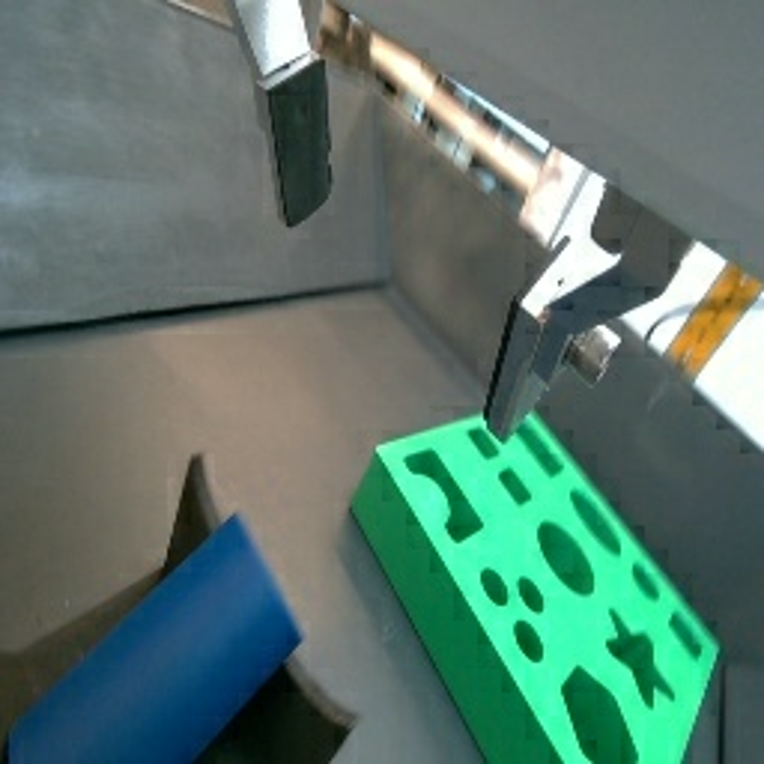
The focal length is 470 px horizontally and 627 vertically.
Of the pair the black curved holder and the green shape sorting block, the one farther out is the green shape sorting block.
